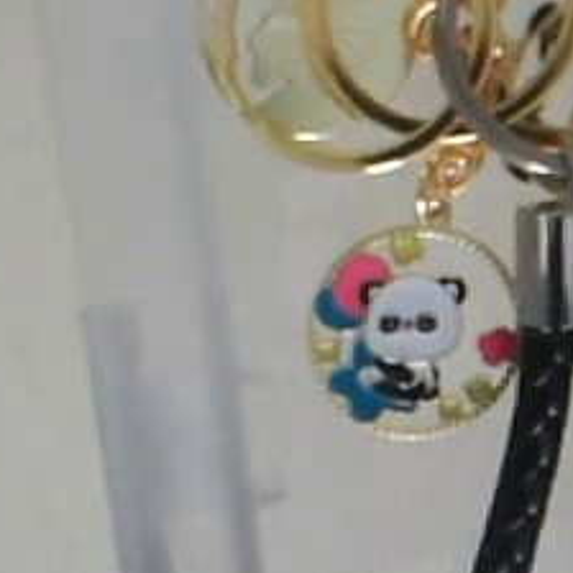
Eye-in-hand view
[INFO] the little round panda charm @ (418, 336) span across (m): 0.023
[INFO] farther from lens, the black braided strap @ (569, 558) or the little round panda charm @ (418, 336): black braided strap
